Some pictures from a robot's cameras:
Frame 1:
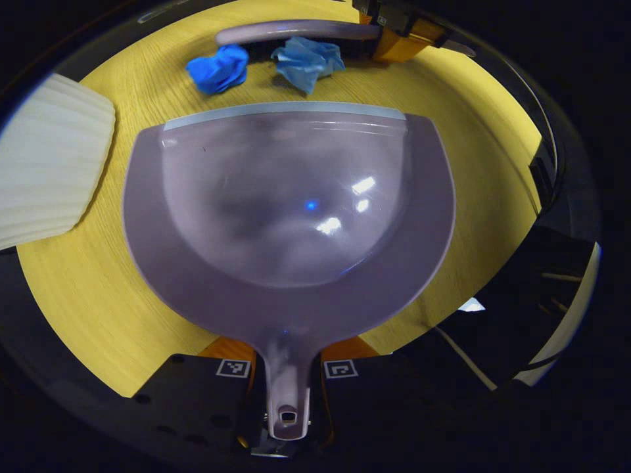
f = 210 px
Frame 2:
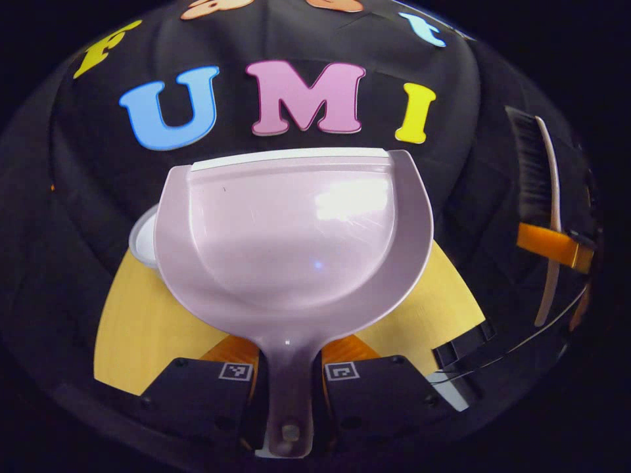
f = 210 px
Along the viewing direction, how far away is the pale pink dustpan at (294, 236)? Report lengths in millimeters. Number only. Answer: 135
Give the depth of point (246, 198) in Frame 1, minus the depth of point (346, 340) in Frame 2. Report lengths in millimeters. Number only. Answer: 29
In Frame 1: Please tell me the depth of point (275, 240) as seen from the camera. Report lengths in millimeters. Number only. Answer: 133
